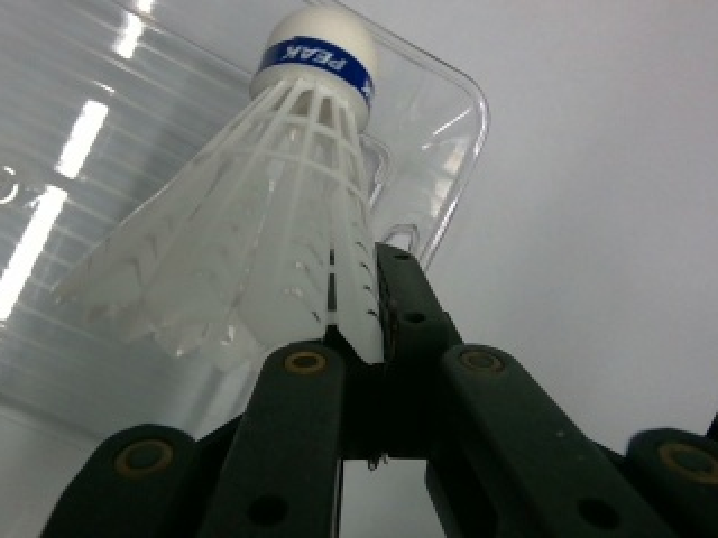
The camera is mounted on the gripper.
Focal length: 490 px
**distance camera the white plastic shuttlecock at (256, 214)
In cm, please.**
9.3

**distance camera pixel (481, 43)
In cm, please.**
19.7

**distance camera pixel (93, 406)
In cm, please.**
17.4

**distance camera pixel (564, 21)
In cm, please.**
20.4

**distance camera pixel (580, 79)
In cm, please.**
20.8

**distance camera pixel (544, 182)
In cm, please.**
20.8

